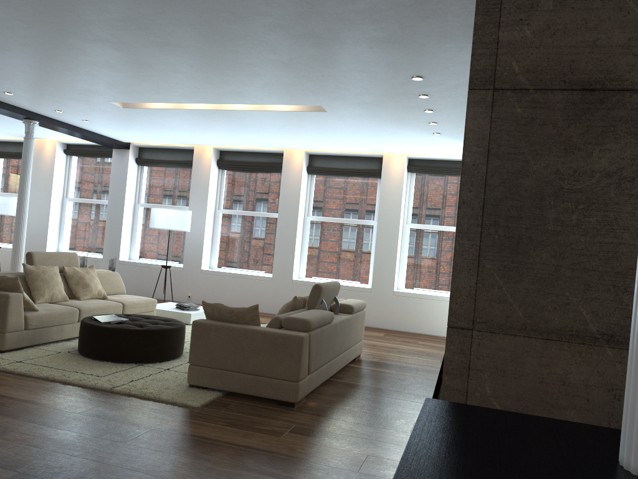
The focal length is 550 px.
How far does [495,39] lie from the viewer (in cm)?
232

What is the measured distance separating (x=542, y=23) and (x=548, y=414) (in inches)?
62.4

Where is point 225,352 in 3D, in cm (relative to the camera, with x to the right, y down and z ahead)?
(-78, 94, 460)

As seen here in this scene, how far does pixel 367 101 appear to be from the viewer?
6285 millimetres

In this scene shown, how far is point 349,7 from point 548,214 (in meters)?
2.35

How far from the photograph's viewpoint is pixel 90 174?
11730 millimetres

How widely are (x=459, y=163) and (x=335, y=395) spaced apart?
18.9 feet

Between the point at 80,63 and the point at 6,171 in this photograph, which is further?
the point at 6,171

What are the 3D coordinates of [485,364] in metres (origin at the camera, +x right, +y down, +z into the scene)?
(0.69, 0.52, 2.28)

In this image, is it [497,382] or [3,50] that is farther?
[3,50]

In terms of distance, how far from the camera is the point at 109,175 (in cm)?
1160

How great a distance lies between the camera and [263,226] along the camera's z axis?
10523 millimetres

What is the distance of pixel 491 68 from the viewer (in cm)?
232

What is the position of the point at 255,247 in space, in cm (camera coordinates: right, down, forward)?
(-122, 15, 1056)

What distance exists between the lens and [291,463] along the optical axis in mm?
3310

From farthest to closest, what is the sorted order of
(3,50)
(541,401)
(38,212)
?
1. (38,212)
2. (3,50)
3. (541,401)

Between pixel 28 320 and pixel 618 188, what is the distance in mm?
5362

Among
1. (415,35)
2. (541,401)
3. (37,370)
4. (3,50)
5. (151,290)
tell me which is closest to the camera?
(541,401)

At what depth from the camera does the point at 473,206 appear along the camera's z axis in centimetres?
232

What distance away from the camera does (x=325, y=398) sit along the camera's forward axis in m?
4.79

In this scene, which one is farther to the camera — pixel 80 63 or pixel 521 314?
pixel 80 63

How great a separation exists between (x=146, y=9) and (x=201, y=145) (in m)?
6.15

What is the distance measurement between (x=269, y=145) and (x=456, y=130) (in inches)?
143
